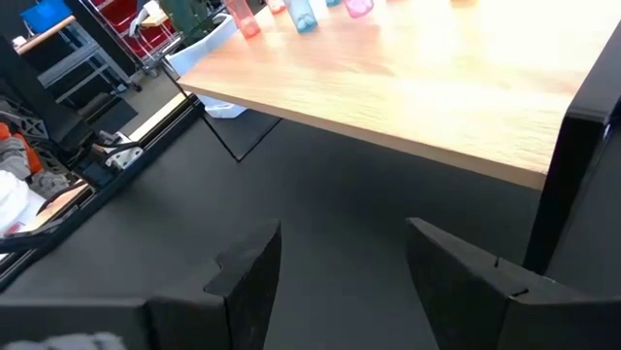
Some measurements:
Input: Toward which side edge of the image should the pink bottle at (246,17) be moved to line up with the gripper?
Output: right
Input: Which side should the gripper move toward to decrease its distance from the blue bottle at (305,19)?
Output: left
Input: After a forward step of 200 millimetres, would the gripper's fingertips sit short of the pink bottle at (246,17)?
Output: Yes
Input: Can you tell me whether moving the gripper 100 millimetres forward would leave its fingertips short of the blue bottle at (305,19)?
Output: Yes
